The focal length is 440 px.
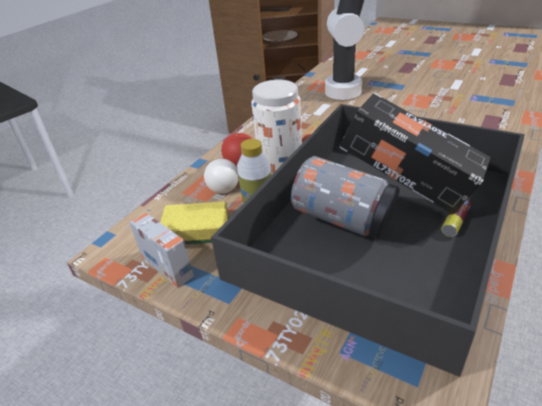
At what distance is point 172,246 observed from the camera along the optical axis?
53.0 cm

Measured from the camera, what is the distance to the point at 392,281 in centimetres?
54.4

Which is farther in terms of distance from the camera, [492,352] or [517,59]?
[517,59]

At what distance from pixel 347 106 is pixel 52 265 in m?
1.347

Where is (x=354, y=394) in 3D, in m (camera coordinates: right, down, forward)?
(0.083, 0.192, 0.434)

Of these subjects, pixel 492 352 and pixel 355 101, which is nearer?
pixel 492 352

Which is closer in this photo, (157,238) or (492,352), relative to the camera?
(492,352)

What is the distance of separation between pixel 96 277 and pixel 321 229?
31.9cm

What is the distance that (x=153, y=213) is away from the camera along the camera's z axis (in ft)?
2.284

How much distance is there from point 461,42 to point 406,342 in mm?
1044

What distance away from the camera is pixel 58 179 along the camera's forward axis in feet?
6.937

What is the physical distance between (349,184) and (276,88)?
0.707 feet

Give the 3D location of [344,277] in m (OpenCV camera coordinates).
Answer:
(0.093, 0.095, 0.554)

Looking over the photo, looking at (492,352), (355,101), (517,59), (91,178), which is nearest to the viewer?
(492,352)

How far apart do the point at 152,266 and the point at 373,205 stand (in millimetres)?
307

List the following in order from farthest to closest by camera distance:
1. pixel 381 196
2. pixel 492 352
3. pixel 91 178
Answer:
pixel 91 178 > pixel 381 196 > pixel 492 352

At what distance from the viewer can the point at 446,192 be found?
23.27 inches

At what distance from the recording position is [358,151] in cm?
62.7

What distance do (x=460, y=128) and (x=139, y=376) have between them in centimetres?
106.2

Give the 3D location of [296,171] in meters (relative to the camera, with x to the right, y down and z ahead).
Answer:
(0.041, -0.050, 0.684)

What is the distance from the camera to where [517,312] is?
1.314 meters

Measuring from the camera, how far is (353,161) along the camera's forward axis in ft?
2.516

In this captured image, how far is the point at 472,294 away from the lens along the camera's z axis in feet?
1.699
